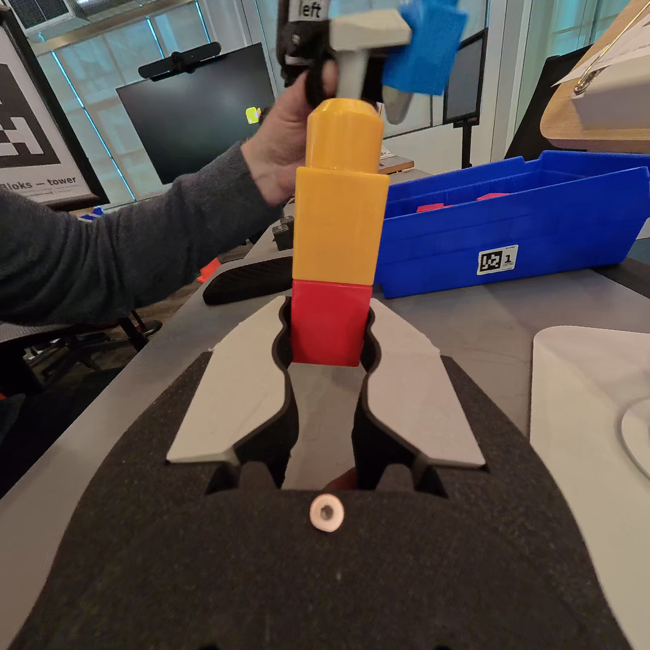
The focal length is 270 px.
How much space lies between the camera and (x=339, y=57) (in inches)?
7.70

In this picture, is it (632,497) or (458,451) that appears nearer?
(458,451)

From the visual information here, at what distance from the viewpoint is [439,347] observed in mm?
260

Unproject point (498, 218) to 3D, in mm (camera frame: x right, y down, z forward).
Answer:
(178, -109, 279)

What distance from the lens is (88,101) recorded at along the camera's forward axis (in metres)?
4.072

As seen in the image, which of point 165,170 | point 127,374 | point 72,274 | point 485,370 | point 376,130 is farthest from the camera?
point 165,170

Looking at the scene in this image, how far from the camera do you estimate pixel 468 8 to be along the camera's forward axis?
139.33 inches

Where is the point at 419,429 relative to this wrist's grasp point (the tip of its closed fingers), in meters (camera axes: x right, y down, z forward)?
(0.023, 0.037, -0.074)

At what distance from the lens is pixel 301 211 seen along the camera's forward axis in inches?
3.68

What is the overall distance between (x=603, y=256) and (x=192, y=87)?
4044mm

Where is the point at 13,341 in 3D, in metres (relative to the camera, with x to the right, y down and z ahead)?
(-0.494, 0.026, 0.431)

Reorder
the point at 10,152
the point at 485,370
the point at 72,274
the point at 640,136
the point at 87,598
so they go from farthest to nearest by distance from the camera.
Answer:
the point at 10,152 > the point at 72,274 > the point at 485,370 > the point at 640,136 > the point at 87,598

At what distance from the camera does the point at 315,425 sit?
0.713ft

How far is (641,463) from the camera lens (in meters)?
0.143

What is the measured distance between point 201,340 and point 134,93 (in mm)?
4157

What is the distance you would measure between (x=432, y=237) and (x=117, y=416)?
37.7 cm

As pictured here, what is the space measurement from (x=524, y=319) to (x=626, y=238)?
15.2 cm

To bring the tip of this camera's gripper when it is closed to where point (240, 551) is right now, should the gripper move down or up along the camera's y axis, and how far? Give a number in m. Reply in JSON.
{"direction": "down", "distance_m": 0.047}

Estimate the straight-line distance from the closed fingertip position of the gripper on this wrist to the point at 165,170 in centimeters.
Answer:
429.9

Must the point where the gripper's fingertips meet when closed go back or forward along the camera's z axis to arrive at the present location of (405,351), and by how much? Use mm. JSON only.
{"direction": "back", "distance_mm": 49}

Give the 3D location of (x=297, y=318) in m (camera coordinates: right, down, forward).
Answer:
(-0.011, -0.003, 0.111)

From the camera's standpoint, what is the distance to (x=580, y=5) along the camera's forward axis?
335.7 cm

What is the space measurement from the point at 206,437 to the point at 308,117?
0.334ft

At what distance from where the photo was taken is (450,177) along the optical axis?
1.438ft

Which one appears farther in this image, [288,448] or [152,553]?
[288,448]

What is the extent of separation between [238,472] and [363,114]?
10.7 cm

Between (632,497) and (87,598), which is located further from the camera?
(632,497)
